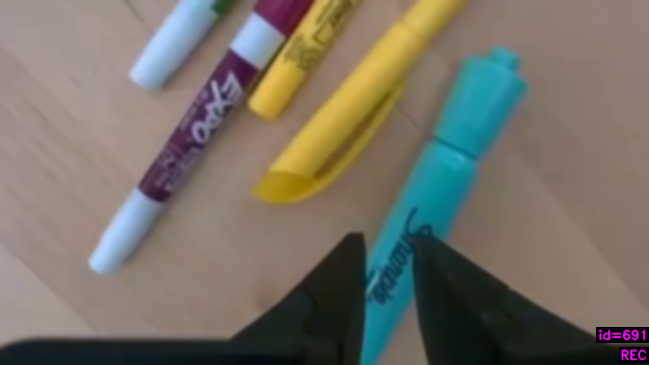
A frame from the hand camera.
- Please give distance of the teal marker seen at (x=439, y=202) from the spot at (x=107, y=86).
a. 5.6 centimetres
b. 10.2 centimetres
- b
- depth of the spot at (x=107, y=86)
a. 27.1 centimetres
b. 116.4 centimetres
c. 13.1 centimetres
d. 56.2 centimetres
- c
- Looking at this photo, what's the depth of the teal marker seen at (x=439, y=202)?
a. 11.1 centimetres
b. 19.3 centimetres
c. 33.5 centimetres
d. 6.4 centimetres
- a
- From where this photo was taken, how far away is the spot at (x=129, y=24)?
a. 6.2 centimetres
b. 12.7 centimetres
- b
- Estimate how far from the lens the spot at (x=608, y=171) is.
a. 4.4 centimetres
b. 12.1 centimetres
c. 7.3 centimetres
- b
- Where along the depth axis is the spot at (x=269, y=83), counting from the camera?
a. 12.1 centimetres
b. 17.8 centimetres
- a
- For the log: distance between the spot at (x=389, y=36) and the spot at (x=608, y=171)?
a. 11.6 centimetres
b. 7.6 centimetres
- b
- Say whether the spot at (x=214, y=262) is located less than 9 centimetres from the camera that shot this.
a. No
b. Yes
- a
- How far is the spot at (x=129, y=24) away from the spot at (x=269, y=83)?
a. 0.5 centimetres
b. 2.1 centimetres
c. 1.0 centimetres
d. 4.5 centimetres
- d
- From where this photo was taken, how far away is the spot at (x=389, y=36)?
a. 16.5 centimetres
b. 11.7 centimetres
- b
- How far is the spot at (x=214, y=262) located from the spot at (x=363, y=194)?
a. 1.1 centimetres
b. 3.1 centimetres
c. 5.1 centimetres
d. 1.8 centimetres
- c
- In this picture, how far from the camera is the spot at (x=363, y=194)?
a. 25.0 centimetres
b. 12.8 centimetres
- b
